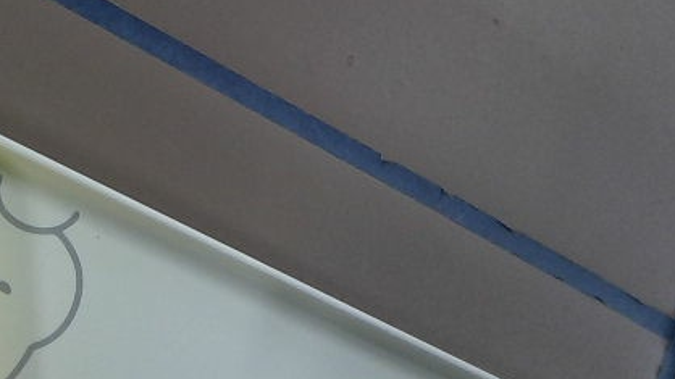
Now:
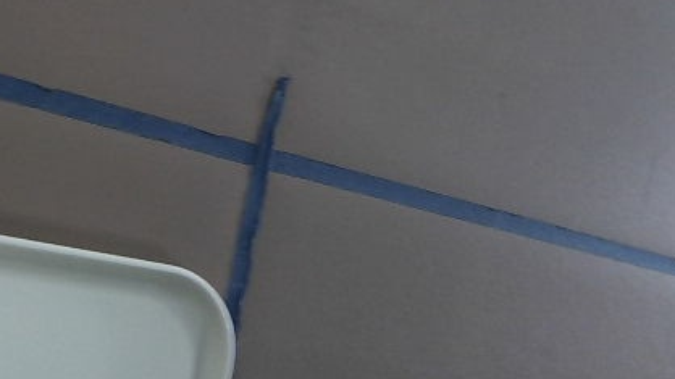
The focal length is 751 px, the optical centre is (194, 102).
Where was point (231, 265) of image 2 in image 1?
out of view
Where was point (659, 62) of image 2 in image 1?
out of view
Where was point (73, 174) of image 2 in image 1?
[520, 316]
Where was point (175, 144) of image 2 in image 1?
[607, 304]
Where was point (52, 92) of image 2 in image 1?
[514, 233]
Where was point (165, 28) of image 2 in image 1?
[614, 189]
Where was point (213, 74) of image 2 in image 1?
[649, 243]
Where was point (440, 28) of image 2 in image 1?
out of view
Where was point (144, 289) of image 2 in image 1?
out of view
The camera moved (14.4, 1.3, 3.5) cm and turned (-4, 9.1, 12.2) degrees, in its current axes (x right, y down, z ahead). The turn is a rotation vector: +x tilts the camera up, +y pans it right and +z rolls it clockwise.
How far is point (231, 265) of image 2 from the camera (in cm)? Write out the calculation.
Same point in image 1: out of view, so can't triangulate
Depth ≈ 32.1 cm
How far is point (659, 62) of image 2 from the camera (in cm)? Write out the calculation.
Same point in image 1: out of view, so can't triangulate
Depth ≈ 45.5 cm
